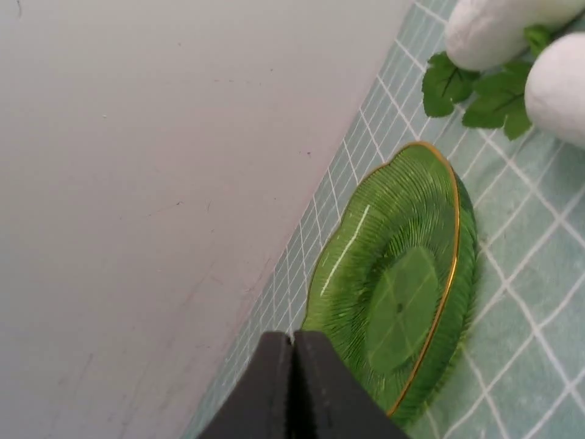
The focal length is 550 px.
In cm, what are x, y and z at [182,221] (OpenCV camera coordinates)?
(-16.8, 0.2, 84.0)

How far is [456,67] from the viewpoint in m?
0.464

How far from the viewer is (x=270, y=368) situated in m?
0.096

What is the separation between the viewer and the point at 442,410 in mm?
358

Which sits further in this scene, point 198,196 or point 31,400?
point 31,400

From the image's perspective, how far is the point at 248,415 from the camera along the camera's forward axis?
82 millimetres

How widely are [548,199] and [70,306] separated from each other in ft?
2.482

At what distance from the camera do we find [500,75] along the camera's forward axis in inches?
14.85

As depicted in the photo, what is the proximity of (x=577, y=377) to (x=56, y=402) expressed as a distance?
92.1 centimetres

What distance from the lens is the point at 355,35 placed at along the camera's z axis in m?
0.738

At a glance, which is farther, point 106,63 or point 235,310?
point 235,310

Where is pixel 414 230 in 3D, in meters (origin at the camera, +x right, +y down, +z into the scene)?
(0.105, 0.010, 0.481)

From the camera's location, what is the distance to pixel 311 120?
791 mm

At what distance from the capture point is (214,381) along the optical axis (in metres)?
0.992

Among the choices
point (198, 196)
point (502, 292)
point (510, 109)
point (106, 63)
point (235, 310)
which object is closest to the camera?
point (502, 292)

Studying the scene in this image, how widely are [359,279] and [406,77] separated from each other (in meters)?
0.262

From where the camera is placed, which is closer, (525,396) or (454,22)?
(525,396)

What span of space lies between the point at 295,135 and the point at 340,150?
0.068 meters

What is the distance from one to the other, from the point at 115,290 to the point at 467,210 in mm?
658

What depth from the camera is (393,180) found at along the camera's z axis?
0.490 meters

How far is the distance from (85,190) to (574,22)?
2.112 feet

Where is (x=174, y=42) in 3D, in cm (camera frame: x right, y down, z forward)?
(-15.1, -22.7, 71.1)

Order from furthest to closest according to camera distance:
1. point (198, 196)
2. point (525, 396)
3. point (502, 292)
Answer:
point (198, 196) > point (502, 292) > point (525, 396)
